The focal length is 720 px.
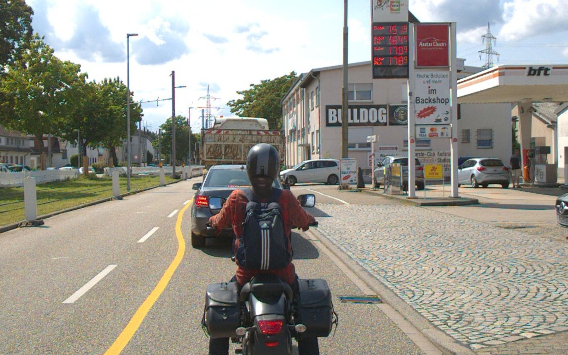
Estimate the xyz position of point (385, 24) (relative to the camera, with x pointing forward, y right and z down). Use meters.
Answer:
(25.65, 3.61, -5.22)

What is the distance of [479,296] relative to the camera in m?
8.27

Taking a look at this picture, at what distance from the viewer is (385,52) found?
84.3 feet

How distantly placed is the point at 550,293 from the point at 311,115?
156 ft

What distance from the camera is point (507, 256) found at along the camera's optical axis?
1099 centimetres

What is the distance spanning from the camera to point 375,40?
25706 millimetres

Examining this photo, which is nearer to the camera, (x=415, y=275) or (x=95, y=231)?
(x=415, y=275)

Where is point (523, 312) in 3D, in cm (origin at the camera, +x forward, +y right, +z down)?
(728, 239, 128)

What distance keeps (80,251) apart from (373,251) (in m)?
5.13

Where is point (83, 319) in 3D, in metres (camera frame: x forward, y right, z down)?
(7.04, -1.99, 1.34)

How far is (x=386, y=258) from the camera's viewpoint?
11303 mm

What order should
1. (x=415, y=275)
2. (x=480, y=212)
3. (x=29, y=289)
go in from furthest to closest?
1. (x=480, y=212)
2. (x=415, y=275)
3. (x=29, y=289)

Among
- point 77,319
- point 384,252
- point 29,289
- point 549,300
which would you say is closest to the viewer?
point 77,319

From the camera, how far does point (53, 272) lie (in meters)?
10.2

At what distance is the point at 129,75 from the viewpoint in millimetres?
41196

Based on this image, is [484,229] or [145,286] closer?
[145,286]

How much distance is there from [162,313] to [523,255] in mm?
6122

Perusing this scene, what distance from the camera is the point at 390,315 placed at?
24.5 ft

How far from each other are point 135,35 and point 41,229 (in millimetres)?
25718

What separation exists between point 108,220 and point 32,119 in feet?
125

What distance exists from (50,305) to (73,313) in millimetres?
619

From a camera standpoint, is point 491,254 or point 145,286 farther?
point 491,254

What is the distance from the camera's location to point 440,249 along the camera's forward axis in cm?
1220
